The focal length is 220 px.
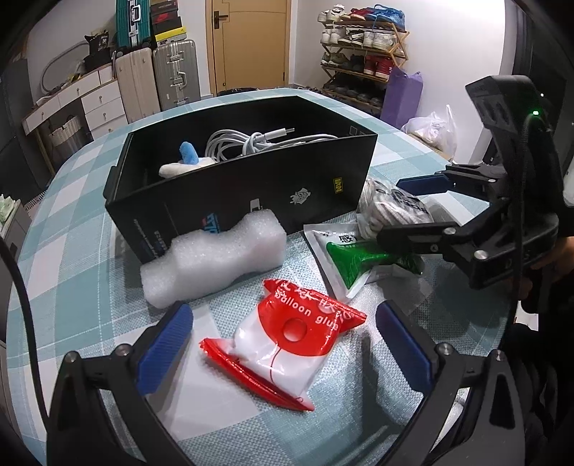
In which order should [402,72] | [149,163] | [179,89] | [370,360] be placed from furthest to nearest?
[179,89] → [402,72] → [149,163] → [370,360]

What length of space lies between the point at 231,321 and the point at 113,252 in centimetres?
12.7

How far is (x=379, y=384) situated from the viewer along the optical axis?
0.10 m

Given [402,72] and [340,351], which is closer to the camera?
[340,351]

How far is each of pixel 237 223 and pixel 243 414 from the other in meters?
0.11

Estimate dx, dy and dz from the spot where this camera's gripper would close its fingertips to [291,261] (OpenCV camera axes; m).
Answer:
(0.004, -0.019, 0.024)

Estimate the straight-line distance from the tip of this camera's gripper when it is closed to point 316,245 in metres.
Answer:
0.05

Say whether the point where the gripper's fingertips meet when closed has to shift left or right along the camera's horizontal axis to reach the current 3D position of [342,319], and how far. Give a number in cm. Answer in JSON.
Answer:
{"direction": "right", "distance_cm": 2.8}

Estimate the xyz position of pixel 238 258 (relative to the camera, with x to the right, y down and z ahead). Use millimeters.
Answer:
(-26, 11, 120)

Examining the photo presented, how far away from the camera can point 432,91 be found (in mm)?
944

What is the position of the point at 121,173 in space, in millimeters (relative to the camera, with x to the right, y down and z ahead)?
(-100, -40, 103)

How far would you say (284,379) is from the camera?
3.30 inches

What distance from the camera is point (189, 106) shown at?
43.3 centimetres

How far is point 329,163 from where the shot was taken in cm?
13.6

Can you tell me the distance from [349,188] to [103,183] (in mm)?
310

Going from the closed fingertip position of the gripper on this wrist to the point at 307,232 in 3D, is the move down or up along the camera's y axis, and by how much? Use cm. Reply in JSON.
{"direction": "up", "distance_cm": 3.9}

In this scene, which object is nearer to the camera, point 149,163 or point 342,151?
point 342,151

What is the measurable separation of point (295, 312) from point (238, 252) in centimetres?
4.5

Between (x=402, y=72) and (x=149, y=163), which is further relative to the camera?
(x=402, y=72)

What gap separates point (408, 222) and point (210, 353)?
0.14 m

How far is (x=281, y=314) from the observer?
10.6 centimetres

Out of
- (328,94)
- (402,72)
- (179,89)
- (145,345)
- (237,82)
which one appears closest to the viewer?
(145,345)

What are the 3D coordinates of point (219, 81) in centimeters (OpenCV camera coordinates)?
(-69.8, -165.4, 180.7)

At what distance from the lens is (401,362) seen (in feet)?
0.25

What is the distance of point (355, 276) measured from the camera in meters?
0.13

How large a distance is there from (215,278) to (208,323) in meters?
0.03

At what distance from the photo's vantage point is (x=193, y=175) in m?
0.10
